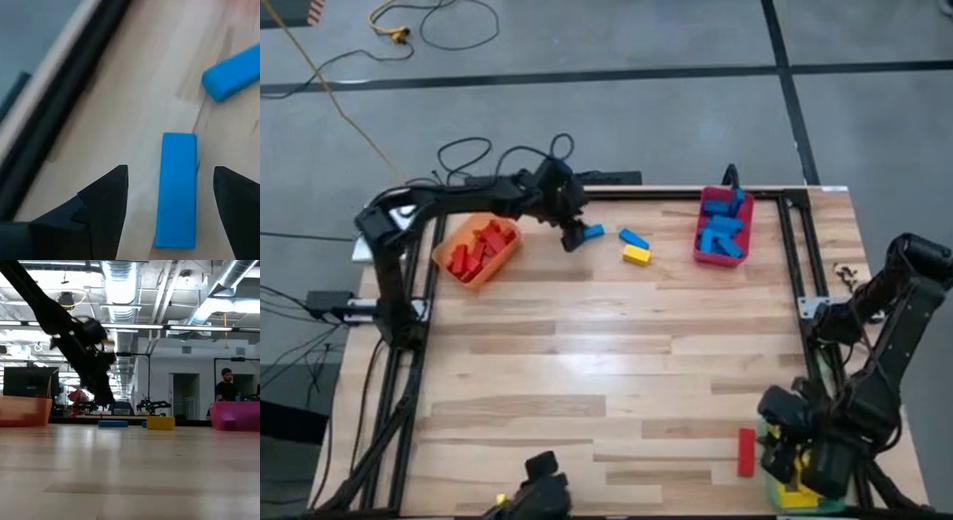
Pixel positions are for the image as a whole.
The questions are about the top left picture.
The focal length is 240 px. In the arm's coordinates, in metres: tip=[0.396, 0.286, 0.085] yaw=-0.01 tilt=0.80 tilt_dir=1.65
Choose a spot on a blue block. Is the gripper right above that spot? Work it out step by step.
Blue block: at (178, 186)
Where the gripper would land: (173, 196)
Gap right in the picture ≈ 0.004 m
Gap up in the picture ≈ 0.007 m
Picture right, in the arm's axes = (cos(yaw), sin(yaw)) = (cos(-0.01), sin(-0.01)) = (1.000, -0.010)
Picture up, in the arm's axes = (-sin(yaw), cos(yaw)) = (0.010, 1.000)
Move = gap right × picture right + gap up × picture up = 0.004 × (1.000, -0.010) + 0.007 × (0.010, 1.000) = (0.004, 0.007) m
New position = tip + move = (0.396, 0.286) + (0.004, 0.007) = (0.400, 0.293) m
Length of the move = √(0.004² + 0.007²) = 0.008 m
Lined up (within 0.02 m)? 0.008 < 0.02, so yes
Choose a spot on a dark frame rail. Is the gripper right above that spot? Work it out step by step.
Dark frame rail: at (53, 110)
Where the gripper would land: (173, 196)
Gap right in the picture ≈ -0.086 m
Gap up in the picture ≈ 0.062 m
Picture right, in the arm's axes = (cos(yaw), sin(yaw)) = (cos(-0.01), sin(-0.01)) = (1.000, -0.010)
Picture up, in the arm's axes = (-sin(yaw), cos(yaw)) = (0.010, 1.000)
Move = gap right × picture right + gap up × picture up = -0.086 × (1.000, -0.010) + 0.062 × (0.010, 1.000) = (-0.085, 0.063) m
New position = tip + move = (0.396, 0.286) + (-0.085, 0.063) = (0.311, 0.349) m
Length of the move = √((-0.085)² + 0.063²) = 0.106 m
Lined up (within 0.02 m)? 0.106 ≥ 0.02, so no
